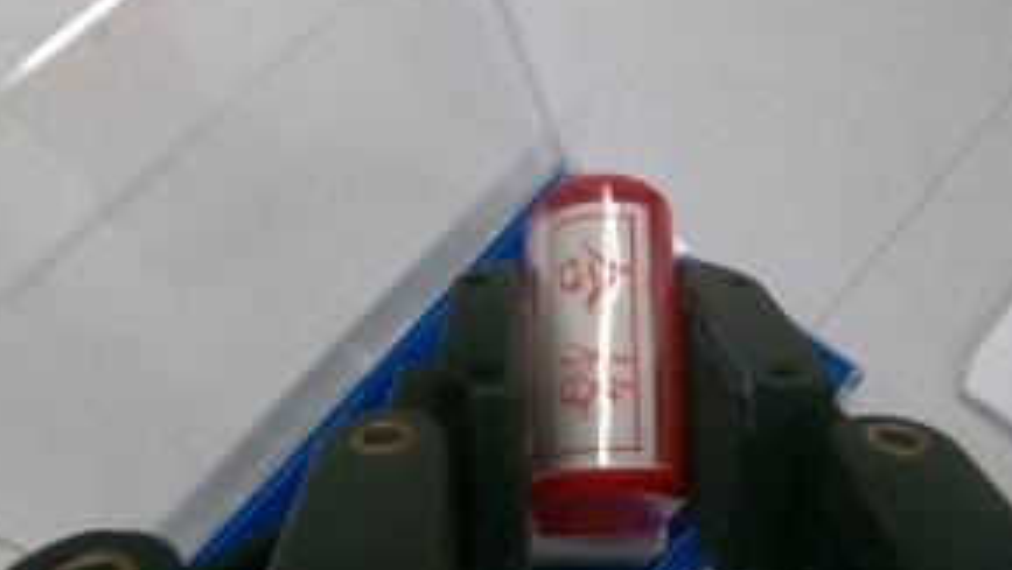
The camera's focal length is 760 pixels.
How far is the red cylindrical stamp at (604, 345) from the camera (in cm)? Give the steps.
Actual span ≈ 5.0 cm
Opposite edges: (599, 176), (610, 536)
Span in pixels = √((610 - 599)² + (536 - 176)²) = 360 px
Depth = focal length · actual span / span in pixels = 760 · 5.0 / 360 = 10.6 cm
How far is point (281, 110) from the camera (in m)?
0.212
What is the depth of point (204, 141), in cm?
20.9
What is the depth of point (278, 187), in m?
0.204
